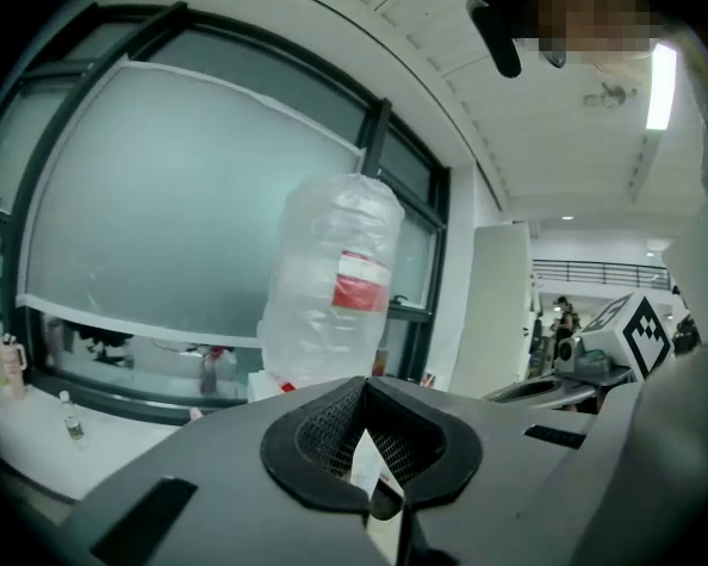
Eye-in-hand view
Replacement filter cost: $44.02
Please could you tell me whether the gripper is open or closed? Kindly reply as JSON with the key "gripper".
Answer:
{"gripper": "open"}
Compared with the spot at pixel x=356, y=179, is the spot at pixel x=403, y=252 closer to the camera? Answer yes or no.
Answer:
No.
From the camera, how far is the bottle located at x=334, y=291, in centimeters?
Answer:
The bottle located at x=334, y=291 sits about 29.7 centimeters away.
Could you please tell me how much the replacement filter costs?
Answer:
The replacement filter costs $44.02.
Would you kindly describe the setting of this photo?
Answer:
It is a bright indoor space with white walls, a white ceiling and large dark-framed windows.
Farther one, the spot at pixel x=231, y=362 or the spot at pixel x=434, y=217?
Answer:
Probably the spot at pixel x=434, y=217.
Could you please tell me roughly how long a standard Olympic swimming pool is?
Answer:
50 metres
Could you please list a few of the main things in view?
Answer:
Gripper, large clear plastic-wrapped object, small bottle, windows, ceiling light
